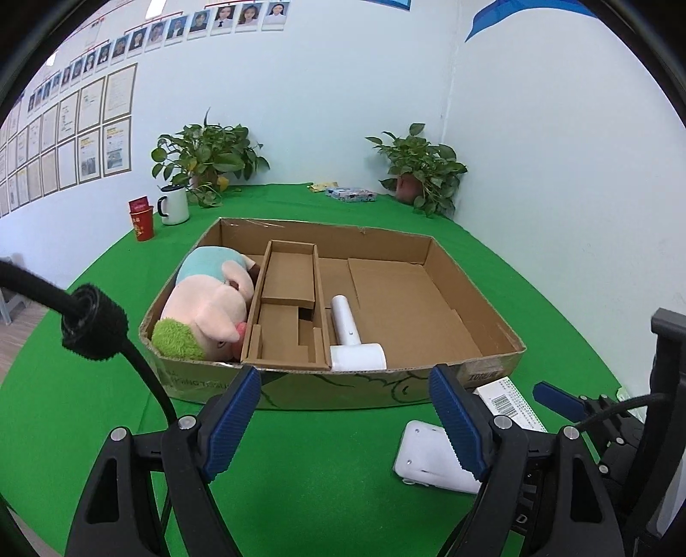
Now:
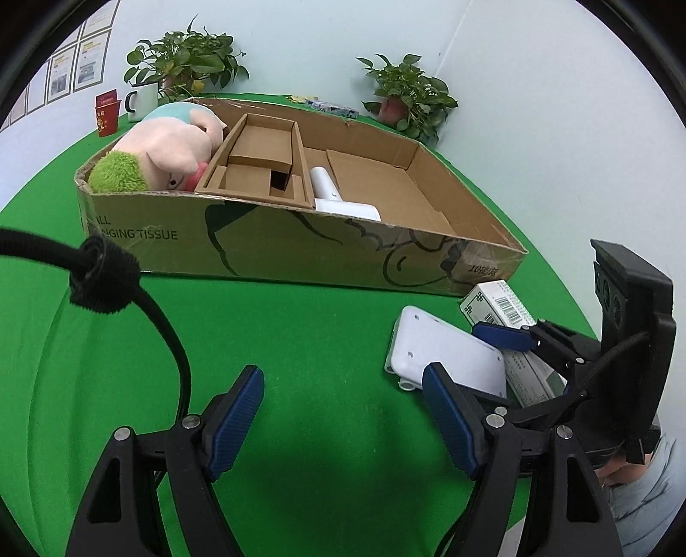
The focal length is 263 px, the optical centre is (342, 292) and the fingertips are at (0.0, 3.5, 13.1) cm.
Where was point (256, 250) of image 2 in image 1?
[291, 394]
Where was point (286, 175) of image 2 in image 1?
[311, 311]
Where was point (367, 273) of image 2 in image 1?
[379, 399]
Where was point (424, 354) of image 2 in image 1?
[421, 458]
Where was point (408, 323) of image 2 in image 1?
[410, 436]
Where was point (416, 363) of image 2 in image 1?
[413, 467]
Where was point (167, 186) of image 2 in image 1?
[217, 347]
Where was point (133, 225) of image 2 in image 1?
[197, 379]
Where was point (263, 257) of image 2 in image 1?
[297, 399]
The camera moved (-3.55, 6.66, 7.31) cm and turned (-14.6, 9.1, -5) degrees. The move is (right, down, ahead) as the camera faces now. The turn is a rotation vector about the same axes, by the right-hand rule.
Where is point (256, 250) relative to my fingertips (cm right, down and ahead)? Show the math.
Match in image 1: (291, 394)
Lens distortion: too large to triangulate
Estimated depth ~ 19.2 cm
Right of the camera ~ -6.6 cm
Down from the camera ~ -3.2 cm
Offset = (right, down, depth) - fingertips = (-6.6, -3.2, 19.2) - (0.0, 3.5, 13.1) = (-6.6, -6.7, 6.1) cm
Would closing now pinch that exact spot? no
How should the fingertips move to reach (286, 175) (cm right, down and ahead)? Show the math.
Match in image 1: (311, 311)
Lens distortion: too large to triangulate
Estimated depth ~ 29.7 cm
Right of the camera ~ -7.0 cm
Down from the camera ~ -14.5 cm
Offset = (right, down, depth) - fingertips = (-7.0, -14.5, 29.7) - (0.0, 3.5, 13.1) = (-7.0, -18.0, 16.6) cm
Would closing now pinch that exact spot? no
